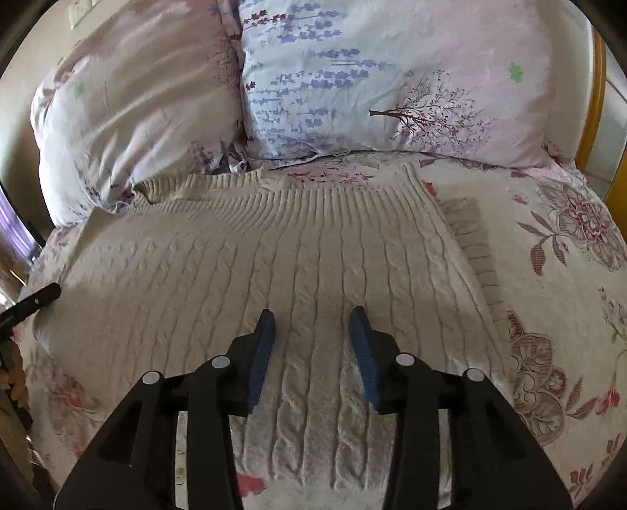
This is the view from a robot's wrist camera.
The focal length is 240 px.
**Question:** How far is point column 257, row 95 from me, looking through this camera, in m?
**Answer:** 0.211 metres.

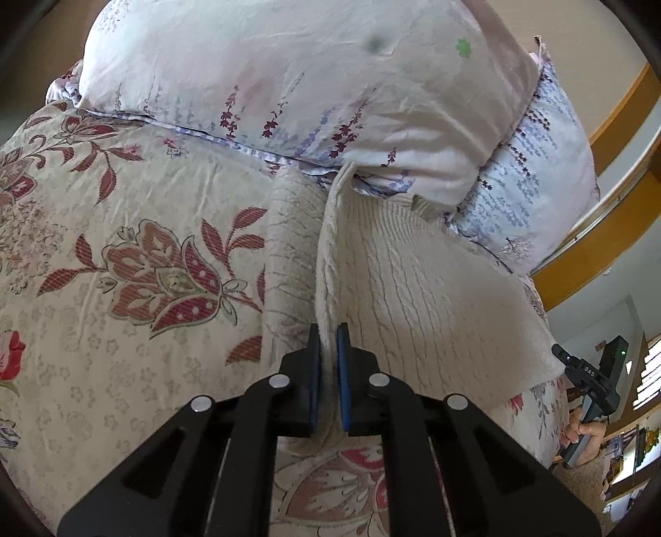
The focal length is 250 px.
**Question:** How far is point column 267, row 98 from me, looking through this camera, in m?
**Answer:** 0.159 metres.

